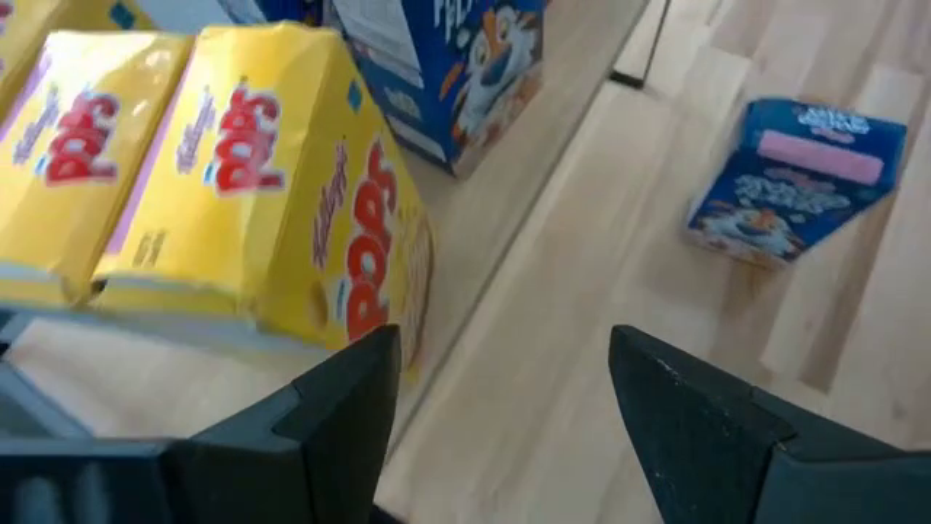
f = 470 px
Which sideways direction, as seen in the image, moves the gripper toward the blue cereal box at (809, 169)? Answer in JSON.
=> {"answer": "right"}
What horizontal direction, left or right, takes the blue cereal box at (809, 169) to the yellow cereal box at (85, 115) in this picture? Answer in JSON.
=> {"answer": "left"}
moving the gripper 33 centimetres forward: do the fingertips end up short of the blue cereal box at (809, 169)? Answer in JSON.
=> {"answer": false}
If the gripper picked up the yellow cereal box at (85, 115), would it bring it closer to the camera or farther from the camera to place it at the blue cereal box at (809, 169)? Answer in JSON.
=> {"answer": "farther"}
